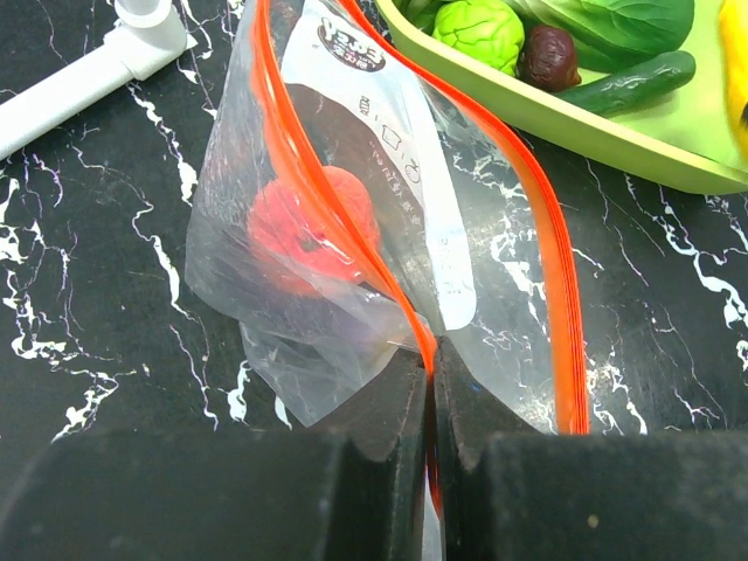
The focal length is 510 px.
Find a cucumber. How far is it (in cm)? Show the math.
Pixel: (648, 81)
Edge pixels: (622, 71), (635, 106)
Size in pixels = sqrt((635 - 622)**2 + (106 - 71)**2) = 37 px
Actual size ~ 2.9 cm
Depth = focal length * actual size / size in pixels = 510 * 2.9 / 37 = 40.0 cm
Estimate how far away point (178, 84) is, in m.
0.36
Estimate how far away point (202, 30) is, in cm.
37.5
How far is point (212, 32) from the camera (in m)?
0.38
